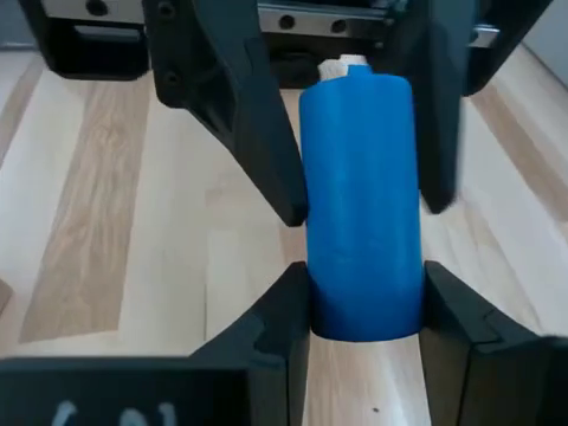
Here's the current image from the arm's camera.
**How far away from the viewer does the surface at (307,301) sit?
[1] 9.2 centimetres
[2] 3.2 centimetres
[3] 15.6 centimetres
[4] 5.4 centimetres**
1

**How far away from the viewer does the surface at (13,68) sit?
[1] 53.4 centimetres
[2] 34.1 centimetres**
2

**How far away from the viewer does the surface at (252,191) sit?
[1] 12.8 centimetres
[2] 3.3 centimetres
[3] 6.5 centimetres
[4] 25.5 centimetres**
4

